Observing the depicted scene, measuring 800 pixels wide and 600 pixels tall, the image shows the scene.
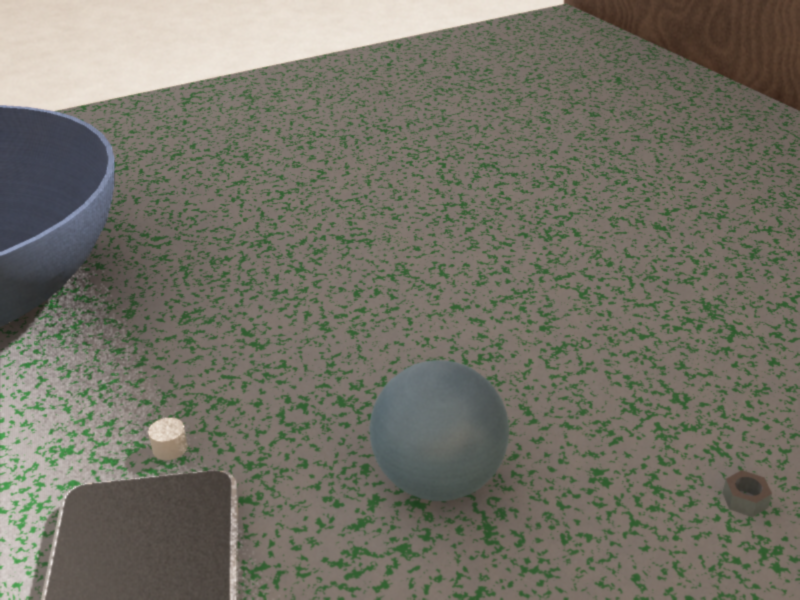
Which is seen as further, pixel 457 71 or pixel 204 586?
pixel 457 71

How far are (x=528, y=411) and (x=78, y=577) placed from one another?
0.20 metres

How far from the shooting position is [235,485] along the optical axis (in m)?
0.41

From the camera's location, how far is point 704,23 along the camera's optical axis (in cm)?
78.3

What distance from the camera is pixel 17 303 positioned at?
0.47m

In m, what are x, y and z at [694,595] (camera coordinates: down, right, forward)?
(0.110, 0.110, 0.368)

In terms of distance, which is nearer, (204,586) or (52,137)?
(204,586)

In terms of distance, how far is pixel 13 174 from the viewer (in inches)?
23.08

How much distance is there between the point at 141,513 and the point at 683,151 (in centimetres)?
44.2

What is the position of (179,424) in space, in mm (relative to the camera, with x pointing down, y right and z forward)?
(55, -97, 433)

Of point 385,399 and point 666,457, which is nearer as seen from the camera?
point 385,399

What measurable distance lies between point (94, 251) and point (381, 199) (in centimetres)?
17.6

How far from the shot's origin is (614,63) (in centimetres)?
79.8

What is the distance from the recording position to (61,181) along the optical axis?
57.5 cm

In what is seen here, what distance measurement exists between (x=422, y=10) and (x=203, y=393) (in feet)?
10.01

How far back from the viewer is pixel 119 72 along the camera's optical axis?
9.607ft

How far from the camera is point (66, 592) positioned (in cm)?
36.4

